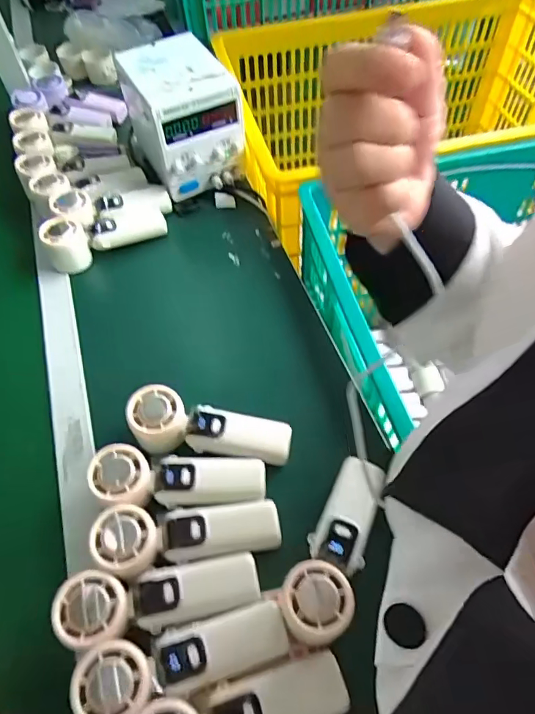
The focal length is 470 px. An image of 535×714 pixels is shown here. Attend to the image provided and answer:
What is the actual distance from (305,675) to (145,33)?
42.19 inches

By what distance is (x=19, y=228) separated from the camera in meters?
0.85

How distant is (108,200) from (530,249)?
0.60 meters

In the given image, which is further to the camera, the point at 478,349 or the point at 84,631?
the point at 84,631

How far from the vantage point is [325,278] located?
631mm

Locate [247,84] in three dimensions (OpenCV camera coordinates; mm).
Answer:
(-42, -555, 966)

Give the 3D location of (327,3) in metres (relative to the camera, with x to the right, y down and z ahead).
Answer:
(0.120, -0.703, 0.946)

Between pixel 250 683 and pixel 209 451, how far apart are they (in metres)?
0.20

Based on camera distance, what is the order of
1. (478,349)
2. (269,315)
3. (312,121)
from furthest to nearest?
1. (312,121)
2. (269,315)
3. (478,349)

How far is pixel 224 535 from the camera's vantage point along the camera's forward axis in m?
0.44

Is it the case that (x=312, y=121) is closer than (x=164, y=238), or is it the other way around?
(x=164, y=238)

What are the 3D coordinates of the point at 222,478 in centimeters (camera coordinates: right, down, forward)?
(-4.4, 11.9, 46.4)

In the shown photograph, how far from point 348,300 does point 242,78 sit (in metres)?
0.67

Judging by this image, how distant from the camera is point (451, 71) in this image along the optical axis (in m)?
1.06

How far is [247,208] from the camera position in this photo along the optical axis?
2.389 feet

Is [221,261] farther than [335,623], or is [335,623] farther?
[221,261]

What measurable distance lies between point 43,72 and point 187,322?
62.7cm

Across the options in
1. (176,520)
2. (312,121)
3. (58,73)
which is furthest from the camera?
(312,121)

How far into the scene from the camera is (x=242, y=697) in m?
0.37

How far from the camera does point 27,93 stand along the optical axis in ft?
2.72

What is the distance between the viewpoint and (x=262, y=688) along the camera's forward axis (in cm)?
37.0

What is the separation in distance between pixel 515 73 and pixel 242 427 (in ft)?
3.61

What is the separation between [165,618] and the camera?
0.40 metres
